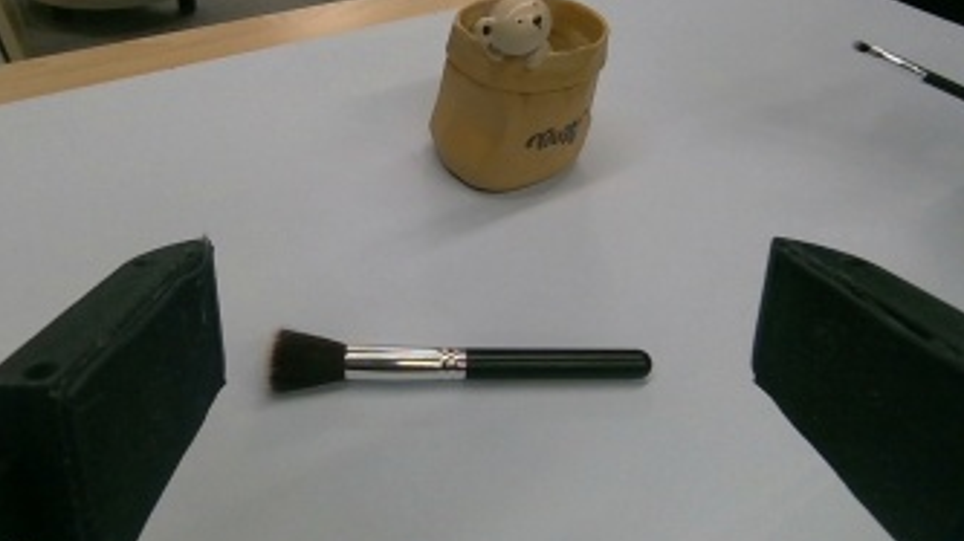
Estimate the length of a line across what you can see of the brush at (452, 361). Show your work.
True size ≈ 14.4 cm
Edge pixels: (273, 361), (649, 361)
Size in the image = 649 - 273 = 376 px
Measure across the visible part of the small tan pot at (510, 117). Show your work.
True size ≈ 7.5 cm
Edge pixels: (442, 75), (589, 110)
Size in the image = sqrt((589 - 442)^2 + (110 - 75)^2) = 151 px
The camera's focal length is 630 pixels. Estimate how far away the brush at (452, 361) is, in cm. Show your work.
Distance from the camera = focal length * true size / size in the image = 630 * 14.4 / 376 = 24.1 cm
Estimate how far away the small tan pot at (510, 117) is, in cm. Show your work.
Distance from the camera = focal length * true size / size in the image = 630 * 7.5 / 151 = 31.3 cm
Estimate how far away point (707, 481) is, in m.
0.217
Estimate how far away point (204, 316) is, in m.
0.088
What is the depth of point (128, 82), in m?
0.396
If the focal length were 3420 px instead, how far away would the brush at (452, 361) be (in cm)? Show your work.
Distance from the camera = focal length * true size / size in the image = 3420 * 14.4 / 376 = 131.0 cm
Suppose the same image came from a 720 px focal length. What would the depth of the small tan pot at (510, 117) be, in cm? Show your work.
Distance from the camera = focal length * true size / size in the image = 720 * 7.5 / 151 = 35.8 cm
